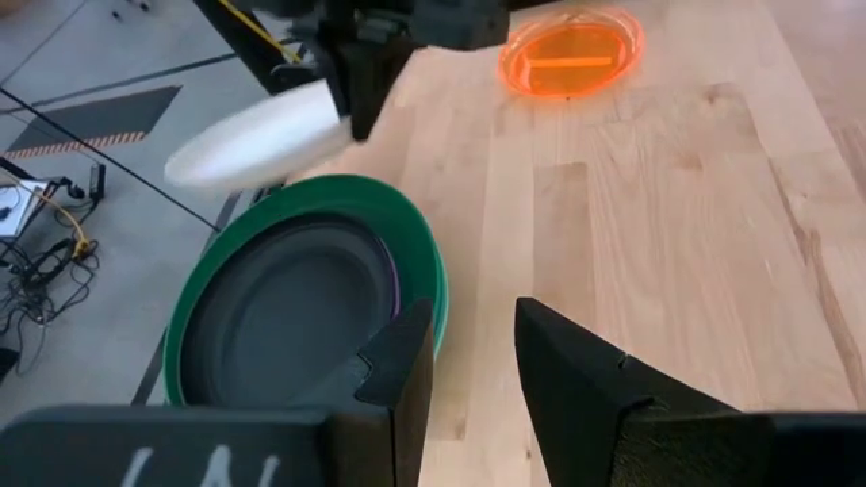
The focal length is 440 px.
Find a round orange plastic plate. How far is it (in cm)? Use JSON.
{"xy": [570, 52], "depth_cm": 50.5}
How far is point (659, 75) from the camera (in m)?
0.443
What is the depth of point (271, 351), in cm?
35.8
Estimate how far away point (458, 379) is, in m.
0.337
